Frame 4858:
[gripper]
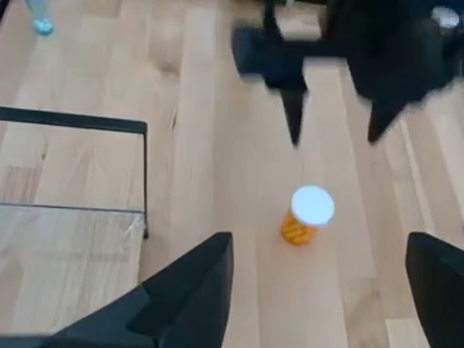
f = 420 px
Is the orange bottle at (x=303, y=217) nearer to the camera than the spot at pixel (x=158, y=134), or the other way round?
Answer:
the orange bottle at (x=303, y=217)
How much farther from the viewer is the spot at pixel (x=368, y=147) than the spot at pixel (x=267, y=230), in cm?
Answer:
8.8 cm
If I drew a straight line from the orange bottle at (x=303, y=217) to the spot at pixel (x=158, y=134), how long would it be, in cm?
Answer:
21.5 cm
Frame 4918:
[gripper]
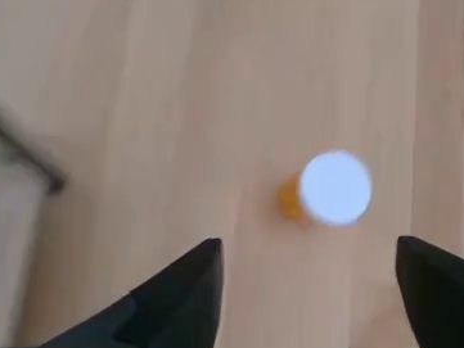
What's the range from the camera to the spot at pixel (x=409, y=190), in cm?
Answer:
33.1 cm
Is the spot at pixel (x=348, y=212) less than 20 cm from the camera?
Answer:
no
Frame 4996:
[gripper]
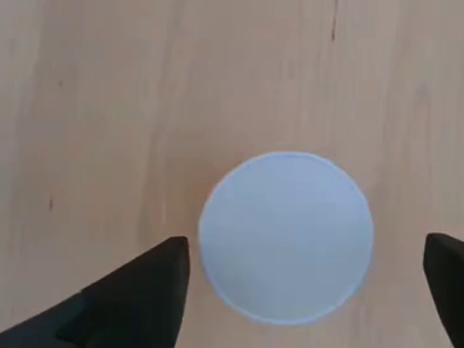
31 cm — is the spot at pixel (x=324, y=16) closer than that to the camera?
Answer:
yes
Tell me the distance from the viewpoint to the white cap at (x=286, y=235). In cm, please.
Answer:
10.5 cm
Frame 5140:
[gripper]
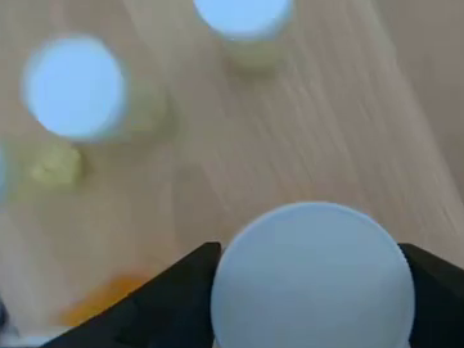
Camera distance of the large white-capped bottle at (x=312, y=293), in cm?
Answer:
8.8 cm
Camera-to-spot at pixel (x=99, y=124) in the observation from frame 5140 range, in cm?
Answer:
11.6 cm
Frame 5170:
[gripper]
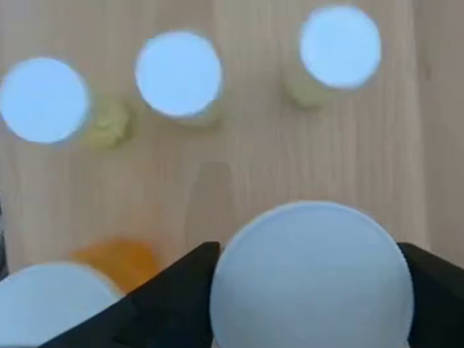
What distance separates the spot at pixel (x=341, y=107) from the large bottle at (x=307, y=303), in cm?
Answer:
12.5 cm
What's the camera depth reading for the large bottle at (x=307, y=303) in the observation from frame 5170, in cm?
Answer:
8.8 cm
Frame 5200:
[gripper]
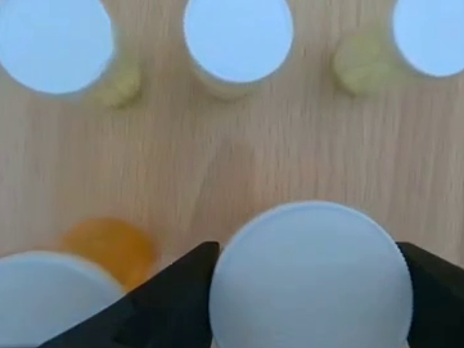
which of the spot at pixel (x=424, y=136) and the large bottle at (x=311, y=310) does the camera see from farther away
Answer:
the spot at pixel (x=424, y=136)
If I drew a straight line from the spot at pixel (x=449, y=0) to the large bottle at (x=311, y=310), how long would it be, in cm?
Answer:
8.4 cm
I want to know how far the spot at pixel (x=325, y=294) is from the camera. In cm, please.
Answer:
8.8 cm
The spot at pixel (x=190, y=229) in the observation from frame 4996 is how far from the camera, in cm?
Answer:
17.2 cm
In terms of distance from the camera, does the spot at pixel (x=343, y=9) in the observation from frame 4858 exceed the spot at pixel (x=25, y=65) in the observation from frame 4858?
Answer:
no
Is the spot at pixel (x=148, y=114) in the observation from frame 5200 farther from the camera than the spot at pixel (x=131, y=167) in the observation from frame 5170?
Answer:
no
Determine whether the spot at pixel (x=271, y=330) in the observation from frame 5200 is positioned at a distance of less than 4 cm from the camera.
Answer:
no
